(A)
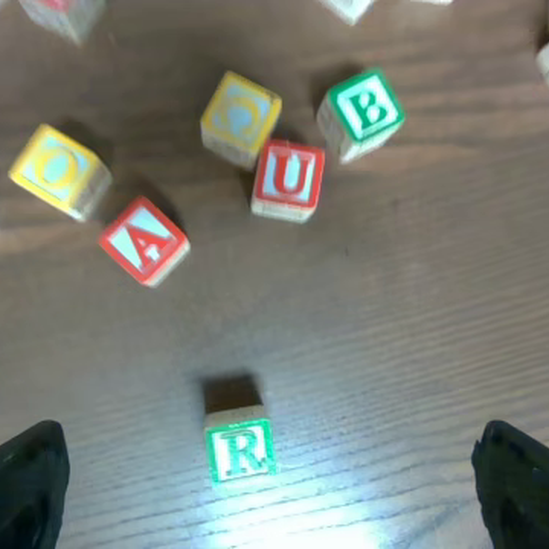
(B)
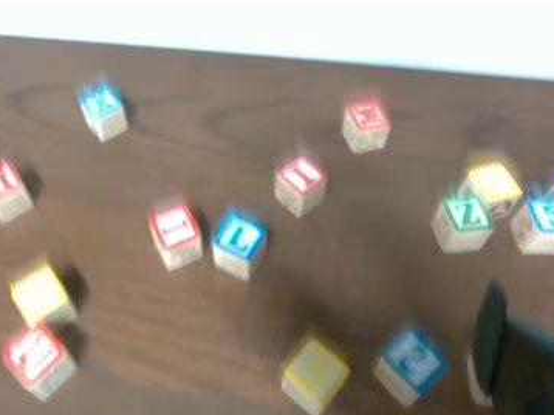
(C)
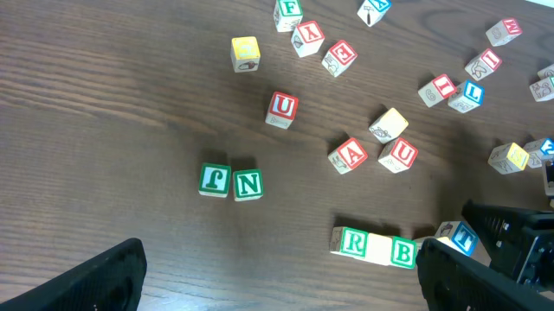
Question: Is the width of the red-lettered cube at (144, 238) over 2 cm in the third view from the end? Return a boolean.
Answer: true

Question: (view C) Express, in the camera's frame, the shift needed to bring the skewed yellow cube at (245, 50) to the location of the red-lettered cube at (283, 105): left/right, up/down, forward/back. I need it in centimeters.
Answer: right by 4.6; down by 6.8; back by 0.9

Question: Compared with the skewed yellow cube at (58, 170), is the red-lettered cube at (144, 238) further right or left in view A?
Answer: right

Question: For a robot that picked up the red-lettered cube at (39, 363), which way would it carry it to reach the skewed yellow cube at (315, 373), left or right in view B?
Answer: right

